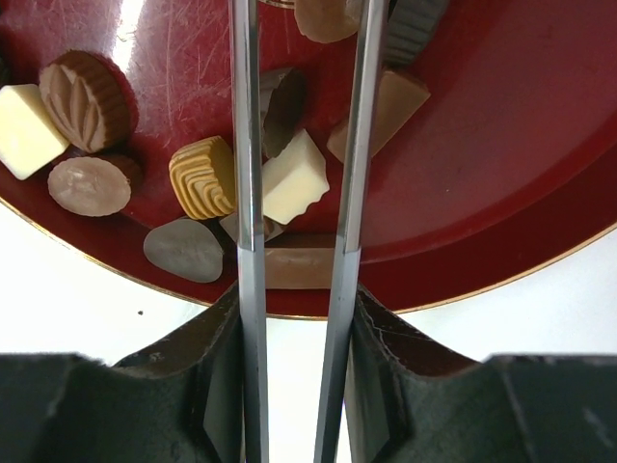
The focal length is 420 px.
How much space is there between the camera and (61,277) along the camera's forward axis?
0.21m

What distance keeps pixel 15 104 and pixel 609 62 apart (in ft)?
0.67

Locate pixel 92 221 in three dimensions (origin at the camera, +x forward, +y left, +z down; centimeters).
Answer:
(17.3, 9.1, -0.4)

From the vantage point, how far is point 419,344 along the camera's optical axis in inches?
3.14

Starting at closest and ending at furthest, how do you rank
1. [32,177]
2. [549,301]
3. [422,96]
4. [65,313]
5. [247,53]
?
[247,53] → [422,96] → [32,177] → [549,301] → [65,313]

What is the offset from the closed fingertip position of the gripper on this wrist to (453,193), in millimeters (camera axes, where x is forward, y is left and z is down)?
(20, -63, -33)

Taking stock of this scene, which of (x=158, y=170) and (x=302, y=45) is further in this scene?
(x=158, y=170)

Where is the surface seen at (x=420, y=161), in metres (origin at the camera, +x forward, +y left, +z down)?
(0.163, -0.044, -0.027)

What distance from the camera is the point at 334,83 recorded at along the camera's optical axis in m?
0.15

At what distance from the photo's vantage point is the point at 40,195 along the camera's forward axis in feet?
0.54

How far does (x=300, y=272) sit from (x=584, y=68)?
0.13 metres

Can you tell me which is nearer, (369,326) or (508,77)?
(369,326)

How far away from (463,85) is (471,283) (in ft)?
0.24

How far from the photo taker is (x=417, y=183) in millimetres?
168

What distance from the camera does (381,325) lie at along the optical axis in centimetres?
9.5

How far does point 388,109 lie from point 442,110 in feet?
0.10

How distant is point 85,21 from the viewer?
14.3cm

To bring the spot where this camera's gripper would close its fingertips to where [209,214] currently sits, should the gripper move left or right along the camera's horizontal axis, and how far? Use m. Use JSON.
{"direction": "left", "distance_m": 0.032}

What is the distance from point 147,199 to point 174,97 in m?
0.05

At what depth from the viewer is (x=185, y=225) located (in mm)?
163

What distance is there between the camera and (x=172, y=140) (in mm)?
163

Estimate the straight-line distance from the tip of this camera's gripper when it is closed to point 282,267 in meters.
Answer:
0.03

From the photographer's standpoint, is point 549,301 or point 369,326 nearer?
point 369,326

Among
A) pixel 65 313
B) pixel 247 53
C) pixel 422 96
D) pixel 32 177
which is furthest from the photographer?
pixel 65 313

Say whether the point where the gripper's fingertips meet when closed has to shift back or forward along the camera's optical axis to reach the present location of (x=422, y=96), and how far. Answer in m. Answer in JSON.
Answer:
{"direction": "back", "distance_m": 0.019}

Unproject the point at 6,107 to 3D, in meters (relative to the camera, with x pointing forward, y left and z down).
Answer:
(0.145, 0.107, -0.044)

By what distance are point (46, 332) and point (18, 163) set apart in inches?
4.71
